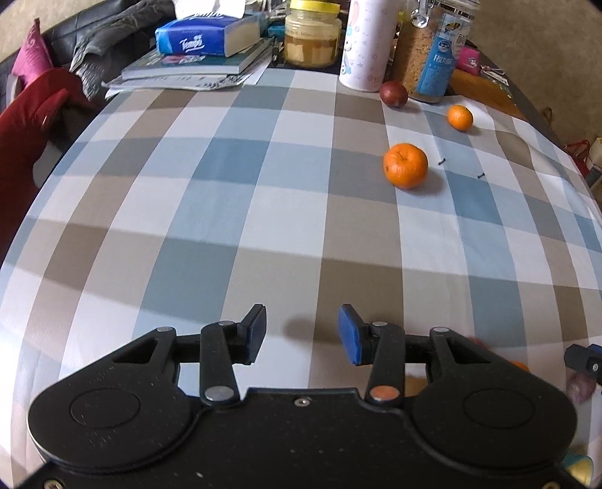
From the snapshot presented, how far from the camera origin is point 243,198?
23.3 cm

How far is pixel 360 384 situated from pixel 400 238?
120 millimetres

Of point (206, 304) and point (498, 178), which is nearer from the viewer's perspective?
point (206, 304)

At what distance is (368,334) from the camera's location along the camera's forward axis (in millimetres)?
106

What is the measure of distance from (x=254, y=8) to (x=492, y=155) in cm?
58.1

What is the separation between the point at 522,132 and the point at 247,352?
1.687ft

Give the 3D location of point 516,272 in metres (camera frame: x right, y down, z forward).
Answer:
(0.204, 0.026, 0.212)

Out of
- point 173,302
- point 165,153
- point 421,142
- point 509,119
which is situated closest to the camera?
point 173,302

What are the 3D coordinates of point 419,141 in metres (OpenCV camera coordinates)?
(0.136, -0.121, 0.294)

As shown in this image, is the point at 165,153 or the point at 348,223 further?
the point at 165,153

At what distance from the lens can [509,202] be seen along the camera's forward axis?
26.0cm

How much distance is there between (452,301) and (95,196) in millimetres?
344

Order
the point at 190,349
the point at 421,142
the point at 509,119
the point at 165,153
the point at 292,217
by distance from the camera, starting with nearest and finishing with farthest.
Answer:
the point at 190,349 < the point at 292,217 < the point at 165,153 < the point at 421,142 < the point at 509,119

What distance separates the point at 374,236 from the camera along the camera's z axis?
221mm

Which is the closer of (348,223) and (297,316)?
(297,316)

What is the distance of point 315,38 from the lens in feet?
1.080

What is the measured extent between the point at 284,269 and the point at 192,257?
0.233ft

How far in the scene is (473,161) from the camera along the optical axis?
29.0 cm

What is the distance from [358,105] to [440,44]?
146 millimetres

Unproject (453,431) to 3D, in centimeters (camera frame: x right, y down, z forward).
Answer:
(3.1, 3.9, 4.3)

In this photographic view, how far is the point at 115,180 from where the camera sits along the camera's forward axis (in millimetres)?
239

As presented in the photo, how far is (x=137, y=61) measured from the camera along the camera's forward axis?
1.199 feet

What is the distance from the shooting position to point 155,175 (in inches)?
9.56
